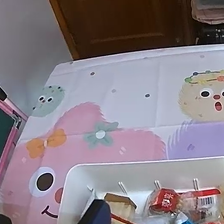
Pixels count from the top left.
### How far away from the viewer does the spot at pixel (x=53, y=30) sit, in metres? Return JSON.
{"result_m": 1.71}

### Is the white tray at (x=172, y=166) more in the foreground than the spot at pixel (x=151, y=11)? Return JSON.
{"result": true}

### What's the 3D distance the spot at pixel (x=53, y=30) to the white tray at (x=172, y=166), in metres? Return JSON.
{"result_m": 1.59}

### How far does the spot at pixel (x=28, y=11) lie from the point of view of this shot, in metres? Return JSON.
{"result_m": 1.46}

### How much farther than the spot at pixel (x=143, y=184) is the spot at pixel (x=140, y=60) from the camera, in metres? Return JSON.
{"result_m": 0.29}

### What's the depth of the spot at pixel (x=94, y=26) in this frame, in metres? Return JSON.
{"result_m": 1.75}

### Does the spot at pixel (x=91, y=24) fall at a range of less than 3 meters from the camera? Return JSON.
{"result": true}

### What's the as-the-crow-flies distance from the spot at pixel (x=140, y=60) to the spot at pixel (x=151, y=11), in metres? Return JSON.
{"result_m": 1.03}

